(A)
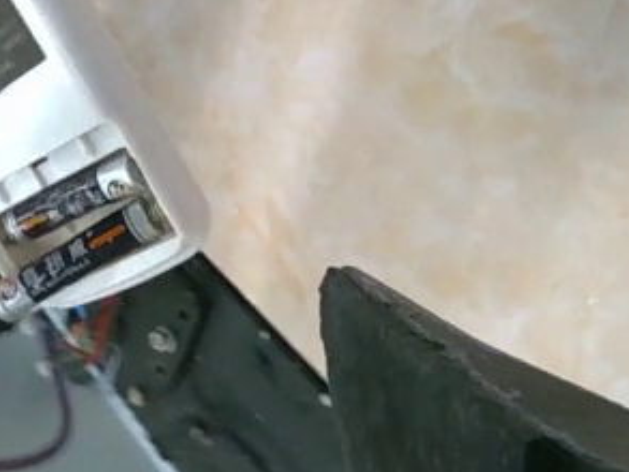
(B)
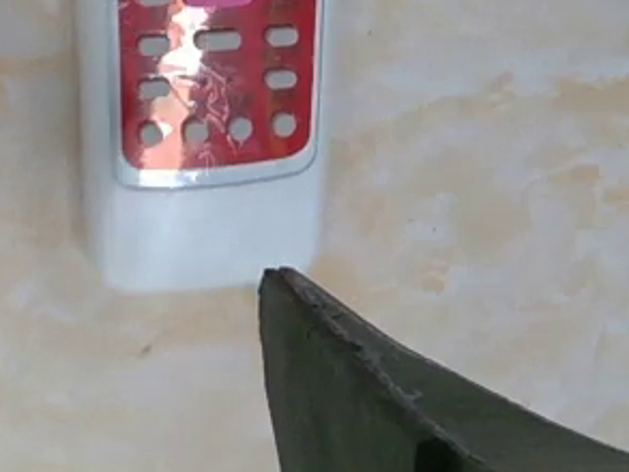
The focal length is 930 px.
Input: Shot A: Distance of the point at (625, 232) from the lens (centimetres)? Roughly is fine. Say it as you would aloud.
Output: Thirty-four centimetres
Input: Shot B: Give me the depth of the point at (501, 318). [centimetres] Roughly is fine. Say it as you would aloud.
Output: Twenty-seven centimetres
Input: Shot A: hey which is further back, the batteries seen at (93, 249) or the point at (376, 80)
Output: The point at (376, 80)
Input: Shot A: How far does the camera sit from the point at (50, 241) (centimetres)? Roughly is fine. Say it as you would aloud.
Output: Twenty centimetres
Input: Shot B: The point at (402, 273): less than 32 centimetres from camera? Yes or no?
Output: Yes
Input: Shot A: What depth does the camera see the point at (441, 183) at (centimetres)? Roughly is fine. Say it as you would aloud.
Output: Thirty-nine centimetres
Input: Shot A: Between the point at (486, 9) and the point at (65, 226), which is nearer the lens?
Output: The point at (65, 226)
